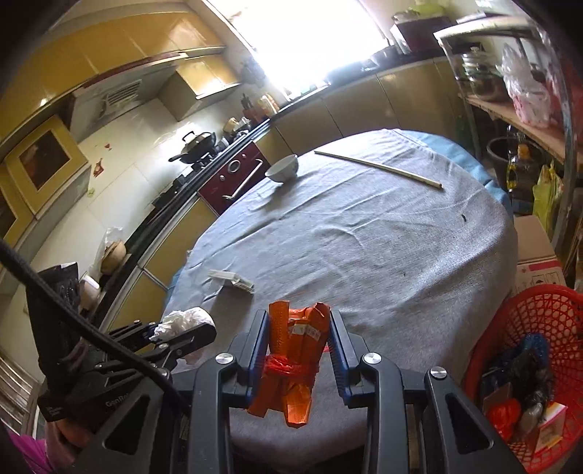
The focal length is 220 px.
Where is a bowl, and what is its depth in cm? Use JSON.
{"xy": [284, 170], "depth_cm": 62.5}
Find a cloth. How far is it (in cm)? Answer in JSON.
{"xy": [415, 264], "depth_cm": 24.6}
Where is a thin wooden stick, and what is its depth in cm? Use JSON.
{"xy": [419, 178], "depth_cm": 33.6}
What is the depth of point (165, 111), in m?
1.302
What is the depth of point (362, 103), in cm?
118.8
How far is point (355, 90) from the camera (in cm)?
113.9
